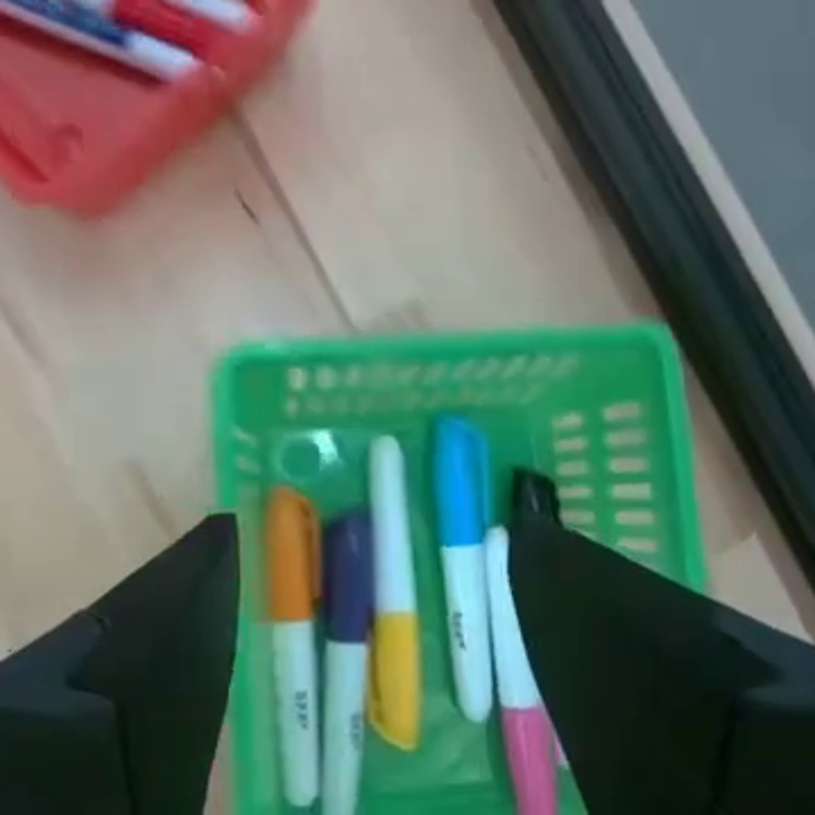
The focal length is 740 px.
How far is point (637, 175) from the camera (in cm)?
22.7
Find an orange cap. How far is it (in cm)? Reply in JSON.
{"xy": [293, 528], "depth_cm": 20.8}
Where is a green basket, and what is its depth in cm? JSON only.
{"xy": [569, 395], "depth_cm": 20.6}
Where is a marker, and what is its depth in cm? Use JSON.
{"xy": [460, 456], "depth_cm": 21.4}
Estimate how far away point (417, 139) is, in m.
0.238
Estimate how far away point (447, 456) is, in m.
0.215
